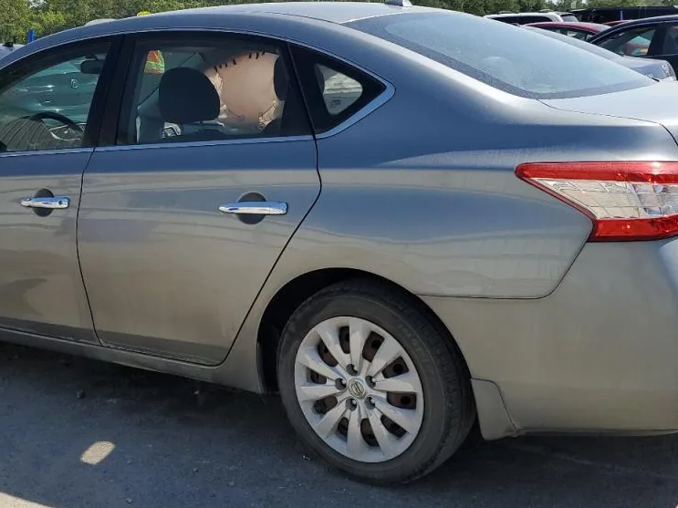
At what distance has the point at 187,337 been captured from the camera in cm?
383

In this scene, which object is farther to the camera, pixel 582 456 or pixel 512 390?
pixel 582 456

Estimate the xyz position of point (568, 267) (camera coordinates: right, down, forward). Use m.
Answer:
(0.70, 0.04, 2.98)

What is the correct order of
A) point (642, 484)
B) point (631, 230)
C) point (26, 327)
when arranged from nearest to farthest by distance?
point (631, 230), point (642, 484), point (26, 327)

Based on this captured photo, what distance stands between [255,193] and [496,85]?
3.09ft

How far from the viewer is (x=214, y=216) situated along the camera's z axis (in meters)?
3.61

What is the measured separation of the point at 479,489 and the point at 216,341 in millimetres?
1141

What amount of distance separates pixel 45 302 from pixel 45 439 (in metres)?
0.60

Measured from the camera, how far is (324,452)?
3627 millimetres

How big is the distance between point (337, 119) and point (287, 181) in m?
0.29

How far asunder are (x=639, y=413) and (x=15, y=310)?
2744 millimetres

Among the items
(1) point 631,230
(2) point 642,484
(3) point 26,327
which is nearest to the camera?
(1) point 631,230

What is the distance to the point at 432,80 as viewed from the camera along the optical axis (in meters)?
3.34

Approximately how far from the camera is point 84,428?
4.15 metres

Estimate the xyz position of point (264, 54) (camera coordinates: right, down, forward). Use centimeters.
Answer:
(-29, -78, 372)

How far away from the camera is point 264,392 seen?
3.79m

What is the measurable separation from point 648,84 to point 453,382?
1505 millimetres

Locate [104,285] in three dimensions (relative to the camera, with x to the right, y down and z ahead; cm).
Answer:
(-98, 13, 397)

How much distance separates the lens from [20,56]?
14.4ft

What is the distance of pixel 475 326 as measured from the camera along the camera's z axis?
3170 mm

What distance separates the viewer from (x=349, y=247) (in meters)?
3.31

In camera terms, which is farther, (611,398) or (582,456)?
(582,456)

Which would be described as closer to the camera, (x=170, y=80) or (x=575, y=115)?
(x=575, y=115)
